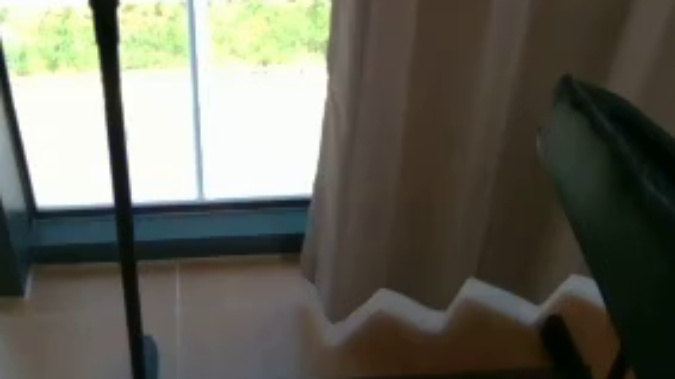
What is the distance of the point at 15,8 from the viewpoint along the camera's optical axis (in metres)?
1.235

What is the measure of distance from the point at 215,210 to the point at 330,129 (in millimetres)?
466

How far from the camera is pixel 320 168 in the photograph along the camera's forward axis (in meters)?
1.314

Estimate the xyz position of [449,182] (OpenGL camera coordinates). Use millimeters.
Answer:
(172, 15, -1311)

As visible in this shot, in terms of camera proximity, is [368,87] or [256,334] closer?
[368,87]

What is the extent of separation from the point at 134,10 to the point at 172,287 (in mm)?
556

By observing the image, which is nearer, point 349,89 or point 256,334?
point 349,89

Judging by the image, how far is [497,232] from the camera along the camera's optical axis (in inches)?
57.45

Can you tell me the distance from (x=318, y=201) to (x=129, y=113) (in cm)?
39.5

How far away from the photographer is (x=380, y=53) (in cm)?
112.2

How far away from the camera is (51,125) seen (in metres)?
1.412

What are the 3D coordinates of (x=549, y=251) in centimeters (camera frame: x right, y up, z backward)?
(35.7, -10.3, -144.6)

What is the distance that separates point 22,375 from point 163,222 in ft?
1.331

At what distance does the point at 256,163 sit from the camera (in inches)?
61.85

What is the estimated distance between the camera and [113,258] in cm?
156.9

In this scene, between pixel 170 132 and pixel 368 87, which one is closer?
pixel 368 87

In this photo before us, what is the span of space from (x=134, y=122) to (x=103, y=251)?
0.970ft

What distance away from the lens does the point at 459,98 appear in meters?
1.208

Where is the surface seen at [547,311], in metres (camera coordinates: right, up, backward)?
(0.373, -0.219, -1.532)

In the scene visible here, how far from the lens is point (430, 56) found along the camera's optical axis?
3.781 feet

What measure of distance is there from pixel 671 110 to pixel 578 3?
0.900 ft
